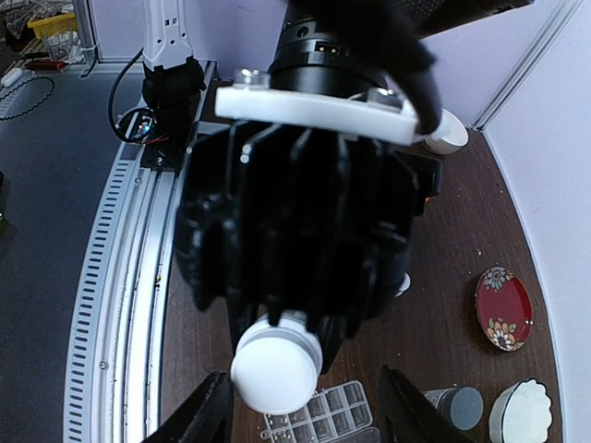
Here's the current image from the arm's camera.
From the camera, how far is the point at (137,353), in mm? About 326 mm from the camera.
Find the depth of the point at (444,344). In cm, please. Its depth is about 42.0 cm.
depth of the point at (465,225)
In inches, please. The depth is 21.6 in.
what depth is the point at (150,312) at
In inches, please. About 14.0 in from the camera.
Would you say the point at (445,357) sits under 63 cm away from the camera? Yes.
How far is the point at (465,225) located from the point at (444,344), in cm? Best guess: 24.2 cm.
